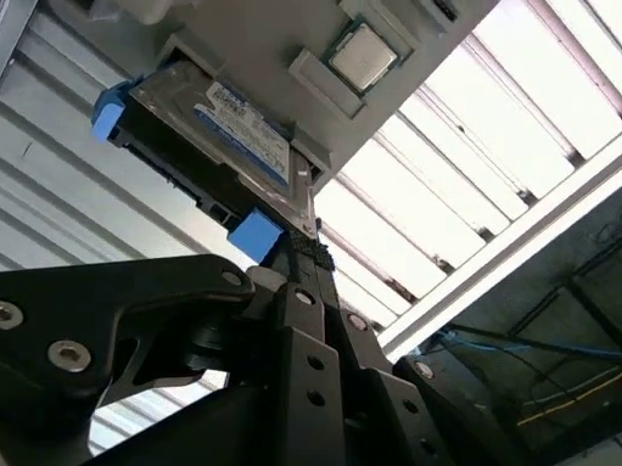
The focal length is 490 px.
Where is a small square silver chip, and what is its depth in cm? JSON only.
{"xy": [364, 55], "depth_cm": 30.2}
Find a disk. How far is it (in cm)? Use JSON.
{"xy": [203, 122], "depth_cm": 22.2}
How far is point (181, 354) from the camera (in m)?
0.107
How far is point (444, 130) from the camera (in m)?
0.342
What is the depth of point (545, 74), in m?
0.320
